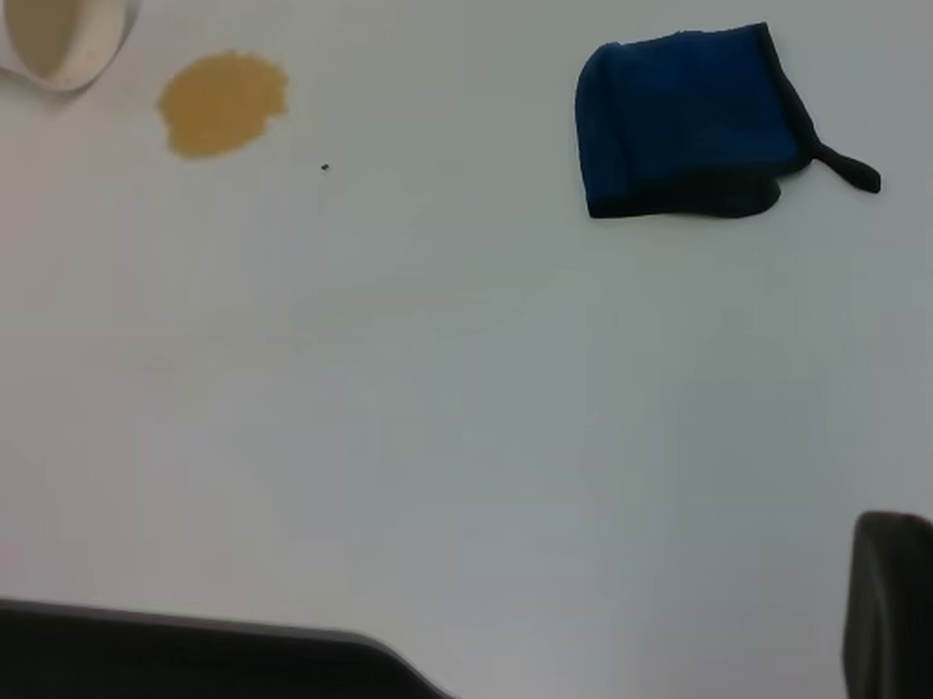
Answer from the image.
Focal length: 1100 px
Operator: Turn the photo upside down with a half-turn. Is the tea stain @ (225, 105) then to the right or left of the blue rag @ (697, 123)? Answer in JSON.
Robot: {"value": "right"}
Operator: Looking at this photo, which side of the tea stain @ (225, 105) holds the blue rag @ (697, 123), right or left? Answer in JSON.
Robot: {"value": "right"}
